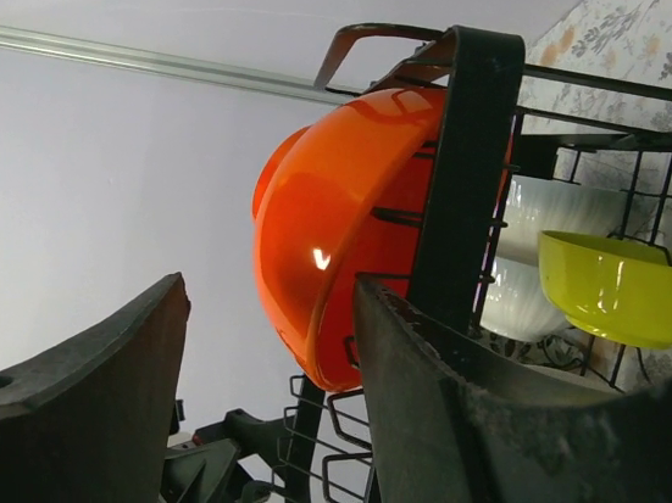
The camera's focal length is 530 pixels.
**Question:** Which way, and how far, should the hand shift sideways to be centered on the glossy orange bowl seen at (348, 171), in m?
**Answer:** Right: 0.022 metres

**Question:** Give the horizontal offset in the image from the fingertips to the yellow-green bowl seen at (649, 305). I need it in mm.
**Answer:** Right: 202 millimetres

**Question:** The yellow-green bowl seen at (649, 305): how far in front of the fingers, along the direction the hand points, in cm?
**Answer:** About 6.1 centimetres

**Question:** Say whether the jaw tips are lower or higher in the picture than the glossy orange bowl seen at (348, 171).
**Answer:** Lower

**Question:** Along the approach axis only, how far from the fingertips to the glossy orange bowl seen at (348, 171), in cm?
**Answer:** About 2.3 centimetres

